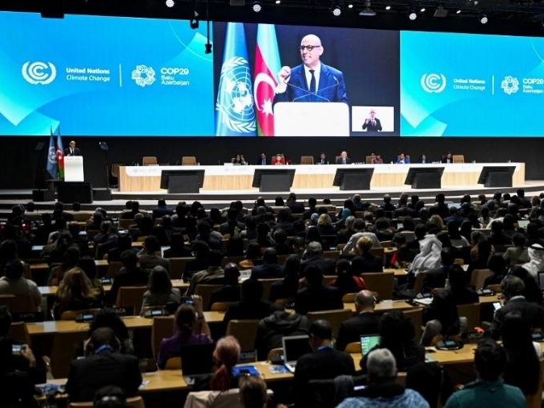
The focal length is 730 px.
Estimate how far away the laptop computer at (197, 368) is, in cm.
485.9
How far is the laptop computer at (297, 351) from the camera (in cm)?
516.4
